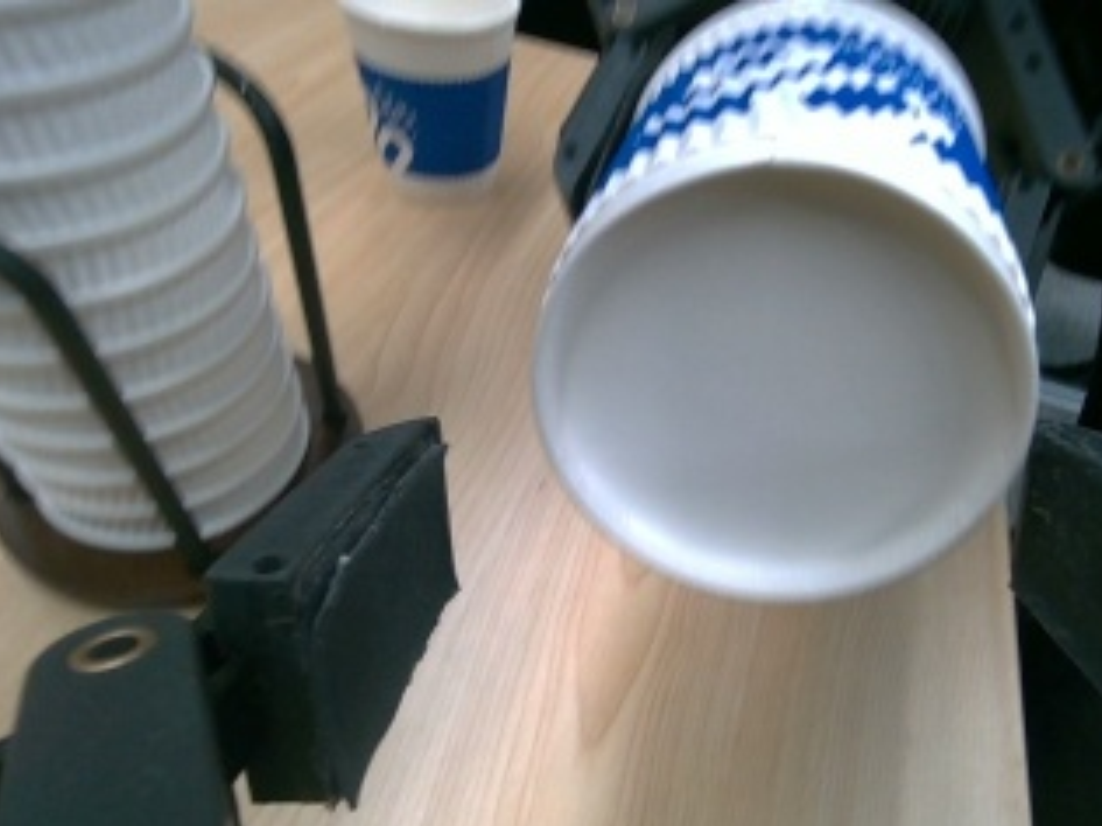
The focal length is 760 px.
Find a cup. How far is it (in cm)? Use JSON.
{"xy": [432, 43], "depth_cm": 32.2}
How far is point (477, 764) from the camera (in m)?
0.207
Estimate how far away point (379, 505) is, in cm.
8.0
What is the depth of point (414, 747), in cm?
20.8
